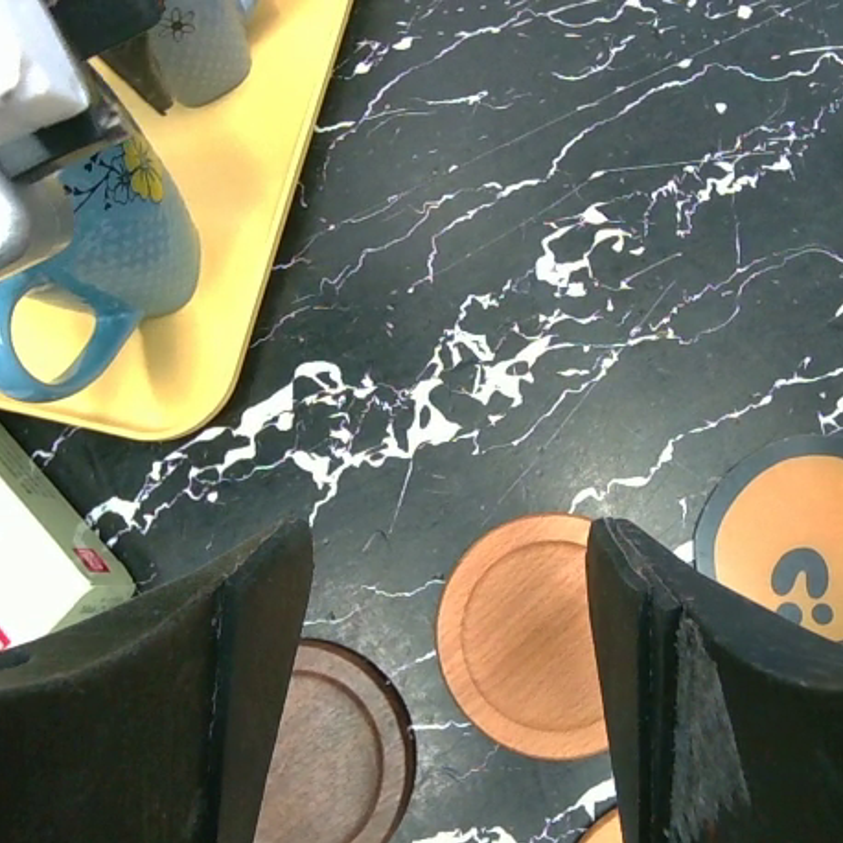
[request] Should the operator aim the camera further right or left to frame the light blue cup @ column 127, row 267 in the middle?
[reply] Left
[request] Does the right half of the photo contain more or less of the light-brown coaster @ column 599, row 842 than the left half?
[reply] More
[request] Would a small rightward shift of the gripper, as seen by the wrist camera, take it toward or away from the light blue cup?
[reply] Away from
